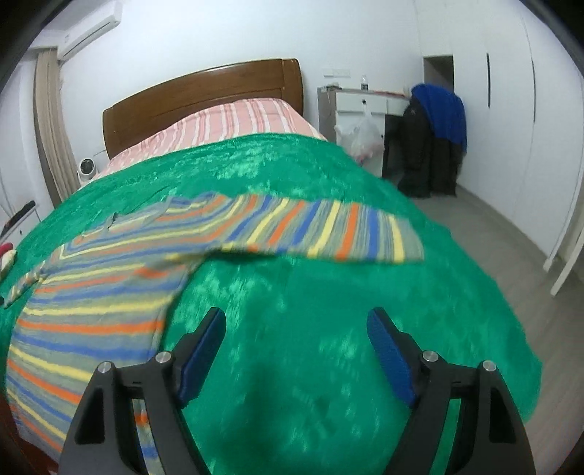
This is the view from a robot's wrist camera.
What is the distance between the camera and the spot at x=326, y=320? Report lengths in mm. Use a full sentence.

The spot at x=326, y=320 lies at roughly 176 mm from the camera.

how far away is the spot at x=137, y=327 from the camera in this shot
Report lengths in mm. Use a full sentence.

Along the camera's viewing axis, the spot at x=137, y=327 is 161 mm out.

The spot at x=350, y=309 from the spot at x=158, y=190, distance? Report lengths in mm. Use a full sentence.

The direct distance between the spot at x=350, y=309 and the spot at x=158, y=190 works out to 547 mm.

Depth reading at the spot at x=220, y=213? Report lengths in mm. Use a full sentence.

In camera coordinates, the spot at x=220, y=213 has a depth of 337 mm.

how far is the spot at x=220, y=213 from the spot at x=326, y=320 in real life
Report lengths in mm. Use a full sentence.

The segment joining the spot at x=326, y=320 and the spot at x=220, y=213 has a length of 241 mm.

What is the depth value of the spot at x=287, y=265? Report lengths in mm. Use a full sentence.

The photo places the spot at x=287, y=265 at a depth of 221 mm.

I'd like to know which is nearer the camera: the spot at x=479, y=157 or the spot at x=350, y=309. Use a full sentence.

When the spot at x=479, y=157 and the spot at x=350, y=309 are compared by distance to the camera, the closer is the spot at x=350, y=309.

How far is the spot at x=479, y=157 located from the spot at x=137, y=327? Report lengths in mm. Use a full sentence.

A straight line from the spot at x=479, y=157 to the spot at x=137, y=327 would be 2270 mm long.

